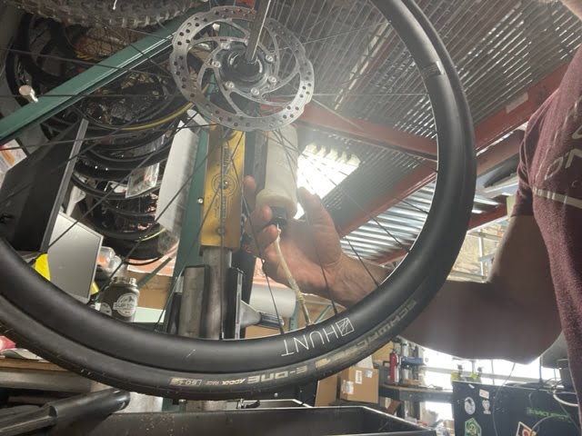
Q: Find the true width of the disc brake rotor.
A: About 0.170 m.
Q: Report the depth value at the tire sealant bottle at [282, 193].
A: About 0.540 m.
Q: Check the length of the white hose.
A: About 0.112 m.
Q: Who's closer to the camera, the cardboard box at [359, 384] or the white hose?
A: The white hose.
